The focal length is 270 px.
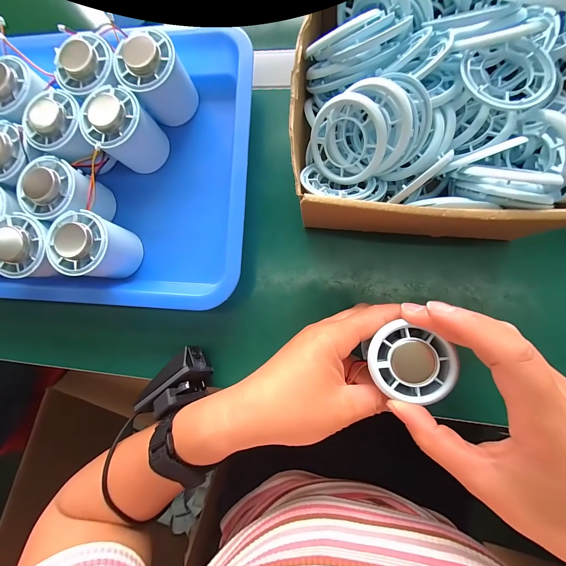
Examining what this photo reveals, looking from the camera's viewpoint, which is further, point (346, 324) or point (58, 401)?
point (58, 401)

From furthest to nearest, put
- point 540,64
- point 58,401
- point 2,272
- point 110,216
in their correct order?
point 58,401
point 110,216
point 2,272
point 540,64

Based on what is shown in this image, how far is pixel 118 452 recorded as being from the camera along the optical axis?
0.234 metres

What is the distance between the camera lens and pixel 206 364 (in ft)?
0.789

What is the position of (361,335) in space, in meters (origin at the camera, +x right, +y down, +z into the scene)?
(0.056, 0.037, 0.188)

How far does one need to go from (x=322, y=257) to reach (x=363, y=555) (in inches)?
8.44

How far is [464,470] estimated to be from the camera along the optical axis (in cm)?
15.3

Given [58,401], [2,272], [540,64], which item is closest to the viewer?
[540,64]

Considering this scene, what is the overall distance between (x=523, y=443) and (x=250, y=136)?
27.8 cm

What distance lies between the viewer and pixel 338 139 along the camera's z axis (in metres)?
0.200

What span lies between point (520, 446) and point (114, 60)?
15.40 inches

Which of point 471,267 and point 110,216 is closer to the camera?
point 471,267

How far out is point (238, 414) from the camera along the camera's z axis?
0.177 metres

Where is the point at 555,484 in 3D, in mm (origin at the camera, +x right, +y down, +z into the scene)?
(131, 97, 128)

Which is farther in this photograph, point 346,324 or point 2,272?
point 2,272

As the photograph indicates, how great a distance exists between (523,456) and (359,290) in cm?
14.6

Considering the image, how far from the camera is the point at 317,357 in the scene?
0.585 feet

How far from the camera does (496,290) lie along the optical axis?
9.04 inches

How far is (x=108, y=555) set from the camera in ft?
0.637

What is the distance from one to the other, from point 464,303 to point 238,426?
20.9 centimetres

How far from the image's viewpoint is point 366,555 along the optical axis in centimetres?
17.2

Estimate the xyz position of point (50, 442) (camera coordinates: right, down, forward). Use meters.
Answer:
(-0.525, 0.359, 0.598)

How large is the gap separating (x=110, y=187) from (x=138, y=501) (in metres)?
0.301
